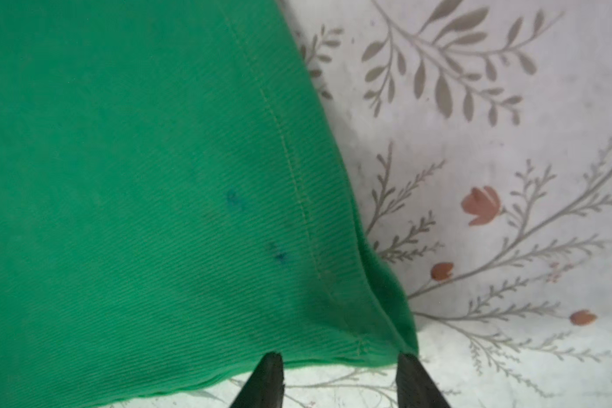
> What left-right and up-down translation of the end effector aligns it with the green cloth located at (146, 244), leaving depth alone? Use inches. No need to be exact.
The horizontal and vertical correction to target the green cloth is 3 in left and 1 in up.
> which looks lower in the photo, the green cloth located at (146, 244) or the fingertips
The fingertips are lower in the photo.
